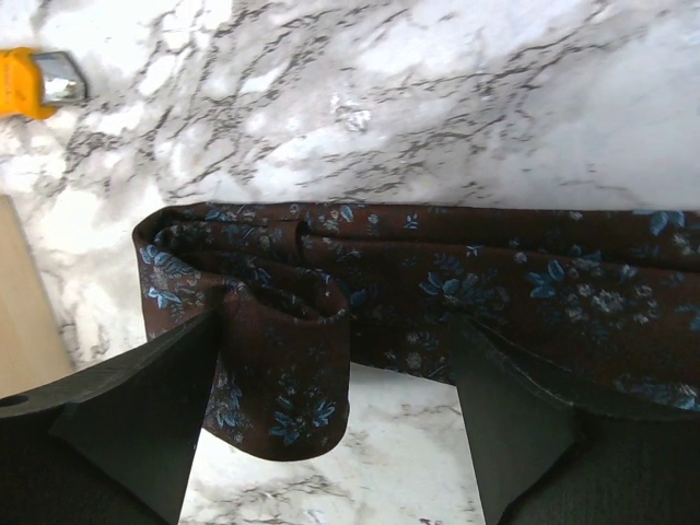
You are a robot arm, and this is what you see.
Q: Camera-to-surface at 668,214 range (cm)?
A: 11.4
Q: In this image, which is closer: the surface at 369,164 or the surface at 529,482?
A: surface at 529,482
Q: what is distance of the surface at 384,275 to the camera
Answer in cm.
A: 14.3
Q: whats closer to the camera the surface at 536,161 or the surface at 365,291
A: surface at 536,161
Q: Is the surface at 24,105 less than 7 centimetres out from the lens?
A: No.
